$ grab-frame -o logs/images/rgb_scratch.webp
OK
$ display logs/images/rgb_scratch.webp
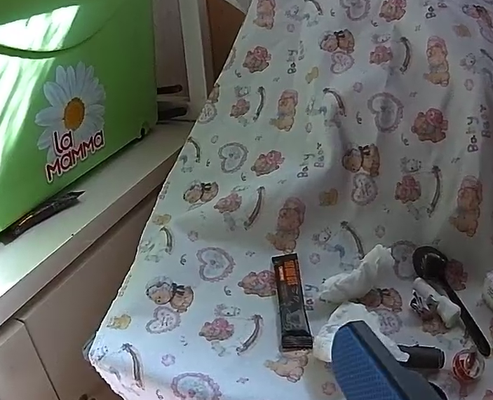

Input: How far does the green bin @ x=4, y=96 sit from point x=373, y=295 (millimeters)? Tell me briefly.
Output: From point x=373, y=295 to the green bin @ x=4, y=96 it is 356 mm.
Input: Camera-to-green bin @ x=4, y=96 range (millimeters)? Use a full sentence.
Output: The estimated depth of the green bin @ x=4, y=96 from the camera is 326 mm.
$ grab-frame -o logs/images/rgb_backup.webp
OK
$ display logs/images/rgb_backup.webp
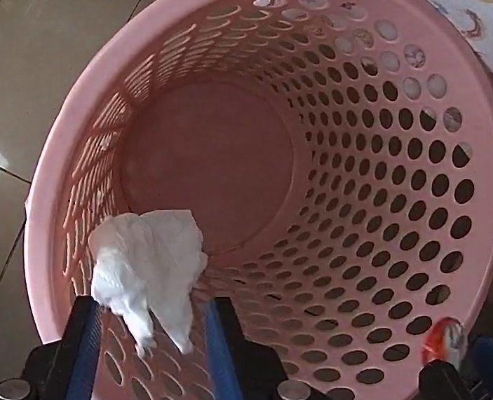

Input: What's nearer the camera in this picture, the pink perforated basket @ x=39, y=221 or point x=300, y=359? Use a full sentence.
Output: The nearer to the camera, of the pink perforated basket @ x=39, y=221 and point x=300, y=359, is the pink perforated basket @ x=39, y=221.
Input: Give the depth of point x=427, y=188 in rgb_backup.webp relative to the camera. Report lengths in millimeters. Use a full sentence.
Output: Measured from the camera, point x=427, y=188 in rgb_backup.webp is 261 mm away.
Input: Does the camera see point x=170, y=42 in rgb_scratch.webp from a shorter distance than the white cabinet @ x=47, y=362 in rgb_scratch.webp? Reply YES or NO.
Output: NO.
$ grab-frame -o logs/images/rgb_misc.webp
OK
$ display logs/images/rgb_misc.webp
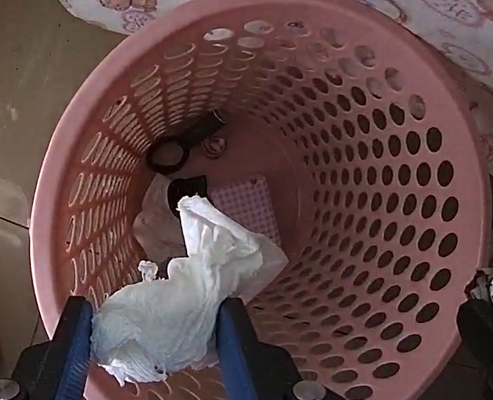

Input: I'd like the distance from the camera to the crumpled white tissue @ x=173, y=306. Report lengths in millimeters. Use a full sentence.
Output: Measured from the camera, the crumpled white tissue @ x=173, y=306 is 116 mm away.
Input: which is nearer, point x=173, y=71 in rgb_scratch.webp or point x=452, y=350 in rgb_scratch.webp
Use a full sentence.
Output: Measured from the camera, the closer of point x=173, y=71 in rgb_scratch.webp and point x=452, y=350 in rgb_scratch.webp is point x=452, y=350 in rgb_scratch.webp.
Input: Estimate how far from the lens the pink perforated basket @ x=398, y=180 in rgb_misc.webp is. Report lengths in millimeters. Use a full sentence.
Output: The distance between the lens and the pink perforated basket @ x=398, y=180 in rgb_misc.webp is 287 mm.
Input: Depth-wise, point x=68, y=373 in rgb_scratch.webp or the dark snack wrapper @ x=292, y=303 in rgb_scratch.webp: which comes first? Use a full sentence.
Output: Looking at point x=68, y=373 in rgb_scratch.webp and the dark snack wrapper @ x=292, y=303 in rgb_scratch.webp, what sits nearer the lens is the dark snack wrapper @ x=292, y=303 in rgb_scratch.webp.
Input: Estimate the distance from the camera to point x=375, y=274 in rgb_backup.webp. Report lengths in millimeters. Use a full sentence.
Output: The estimated depth of point x=375, y=274 in rgb_backup.webp from the camera is 295 mm.
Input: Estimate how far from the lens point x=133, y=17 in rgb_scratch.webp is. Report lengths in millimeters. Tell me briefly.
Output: The depth of point x=133, y=17 in rgb_scratch.webp is 493 mm.
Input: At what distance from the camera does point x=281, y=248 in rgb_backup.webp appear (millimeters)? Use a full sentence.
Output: Along the camera's viewing axis, point x=281, y=248 in rgb_backup.webp is 387 mm out.
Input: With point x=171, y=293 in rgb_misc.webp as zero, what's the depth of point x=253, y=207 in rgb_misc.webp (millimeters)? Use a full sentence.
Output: The additional distance from the camera to point x=253, y=207 in rgb_misc.webp, beyond point x=171, y=293 in rgb_misc.webp, is 267 mm.
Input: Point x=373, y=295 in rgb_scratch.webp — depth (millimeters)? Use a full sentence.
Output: Along the camera's viewing axis, point x=373, y=295 in rgb_scratch.webp is 336 mm out.
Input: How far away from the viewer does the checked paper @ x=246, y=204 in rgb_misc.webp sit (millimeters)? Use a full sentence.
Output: The scene depth at the checked paper @ x=246, y=204 in rgb_misc.webp is 383 mm.
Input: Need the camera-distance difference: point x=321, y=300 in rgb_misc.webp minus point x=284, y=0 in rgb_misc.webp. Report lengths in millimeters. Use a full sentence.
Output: The distance from the camera to point x=321, y=300 in rgb_misc.webp exceeds that to point x=284, y=0 in rgb_misc.webp by 161 mm.
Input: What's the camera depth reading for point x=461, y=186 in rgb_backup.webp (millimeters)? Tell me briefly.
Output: Point x=461, y=186 in rgb_backup.webp sits 236 mm from the camera.
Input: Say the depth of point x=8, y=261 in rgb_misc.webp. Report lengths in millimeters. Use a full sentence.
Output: Seen from the camera, point x=8, y=261 in rgb_misc.webp lies at a depth of 361 mm.
